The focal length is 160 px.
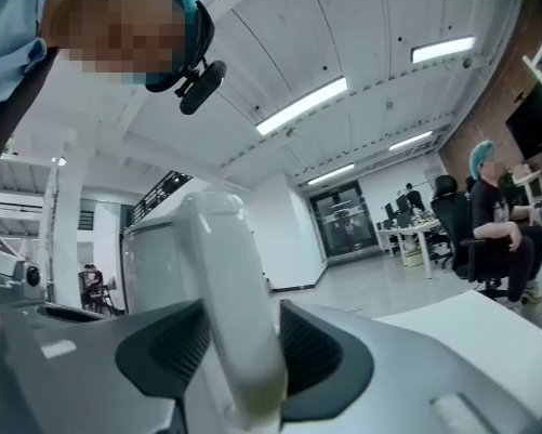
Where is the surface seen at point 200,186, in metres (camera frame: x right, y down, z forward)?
(-1.536, -0.681, 3.378)

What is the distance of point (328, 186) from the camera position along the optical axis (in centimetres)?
505.9

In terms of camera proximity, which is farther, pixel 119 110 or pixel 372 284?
pixel 372 284

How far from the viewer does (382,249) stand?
4.308 metres

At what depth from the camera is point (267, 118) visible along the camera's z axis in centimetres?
175.9

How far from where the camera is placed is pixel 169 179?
4392 mm

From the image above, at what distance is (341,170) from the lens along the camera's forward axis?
12.068 feet

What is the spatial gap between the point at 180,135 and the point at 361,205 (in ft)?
15.906

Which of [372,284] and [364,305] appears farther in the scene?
[372,284]

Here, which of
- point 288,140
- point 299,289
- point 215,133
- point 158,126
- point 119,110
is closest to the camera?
point 119,110

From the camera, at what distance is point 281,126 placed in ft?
8.275

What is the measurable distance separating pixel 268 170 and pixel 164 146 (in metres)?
2.317

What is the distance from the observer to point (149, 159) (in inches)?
75.76

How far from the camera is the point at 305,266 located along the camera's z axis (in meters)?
3.388

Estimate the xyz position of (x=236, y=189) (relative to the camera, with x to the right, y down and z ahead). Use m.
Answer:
(-0.923, -0.736, 4.321)

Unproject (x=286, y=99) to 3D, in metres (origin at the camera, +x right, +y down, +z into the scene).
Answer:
(0.241, -1.584, 1.967)

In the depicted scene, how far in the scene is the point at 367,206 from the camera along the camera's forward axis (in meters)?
4.599

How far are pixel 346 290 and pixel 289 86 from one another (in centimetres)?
314.8

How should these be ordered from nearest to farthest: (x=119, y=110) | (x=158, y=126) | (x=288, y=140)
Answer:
1. (x=119, y=110)
2. (x=158, y=126)
3. (x=288, y=140)

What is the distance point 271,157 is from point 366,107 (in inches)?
78.89

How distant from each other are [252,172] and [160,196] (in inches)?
128.66

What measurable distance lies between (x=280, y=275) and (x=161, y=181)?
4509 mm

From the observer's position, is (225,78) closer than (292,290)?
Yes
